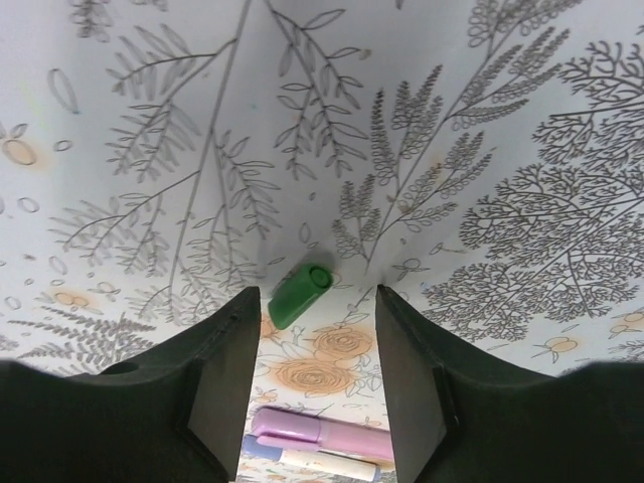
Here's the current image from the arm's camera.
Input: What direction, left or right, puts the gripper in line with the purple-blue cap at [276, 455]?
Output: left
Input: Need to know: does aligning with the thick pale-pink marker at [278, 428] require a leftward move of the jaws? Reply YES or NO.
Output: YES
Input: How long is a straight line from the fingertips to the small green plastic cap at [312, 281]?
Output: 1.2 cm
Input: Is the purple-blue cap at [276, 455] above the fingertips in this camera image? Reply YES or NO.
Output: NO
